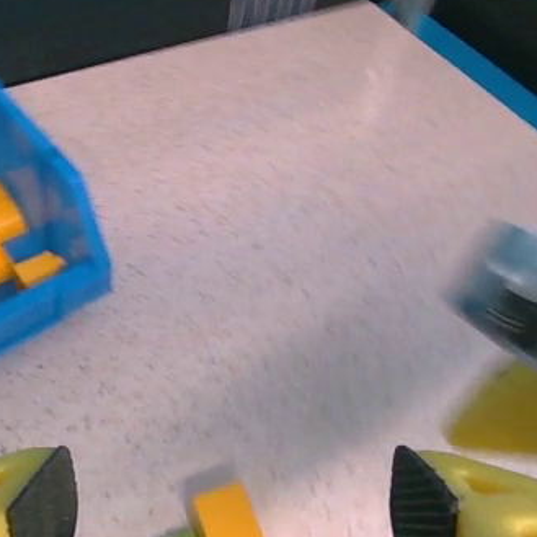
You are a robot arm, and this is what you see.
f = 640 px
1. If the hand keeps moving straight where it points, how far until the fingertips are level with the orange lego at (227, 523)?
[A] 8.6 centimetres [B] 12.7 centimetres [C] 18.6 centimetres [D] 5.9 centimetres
[C]
